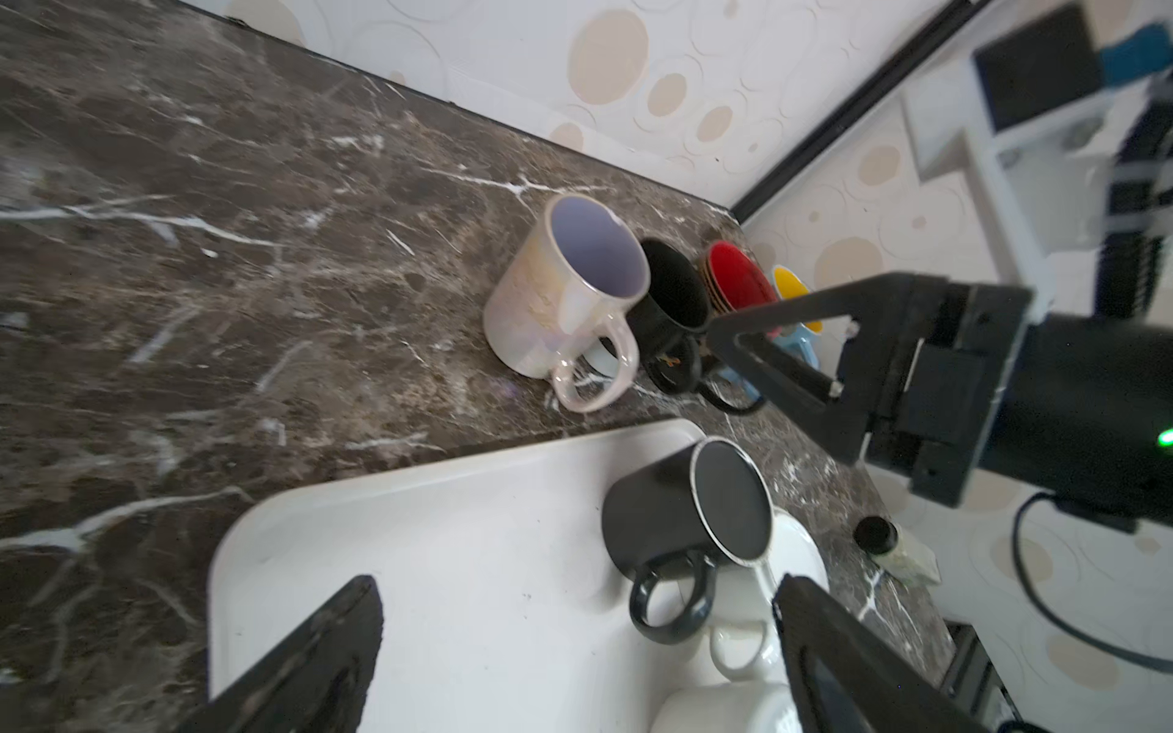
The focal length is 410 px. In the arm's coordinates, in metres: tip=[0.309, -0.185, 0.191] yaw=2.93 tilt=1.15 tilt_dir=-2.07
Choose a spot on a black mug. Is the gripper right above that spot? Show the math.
Black mug: at (660, 507)
Going straight down, the gripper lands at: (394, 644)
Error right in the image ≈ 0.137 m
Error up in the image ≈ 0.072 m
Image right, in the arm's axes = (cos(yaw), sin(yaw)) = (cos(2.93), sin(2.93)) = (-0.978, 0.210)
Image up, in the arm's axes = (-sin(yaw), cos(yaw)) = (-0.210, -0.978)
Move = error right · image right + error up · image up = 0.137 · (-0.978, 0.210) + 0.072 · (-0.210, -0.978) = (-0.149, -0.042) m
Target = tip + move = (0.309, -0.185) + (-0.149, -0.042) = (0.160, -0.227) m
Length of the move = √((-0.149)² + (-0.042)²) = 0.155 m
Lined up (within 0.02 m)? 0.155 ≥ 0.02, so no
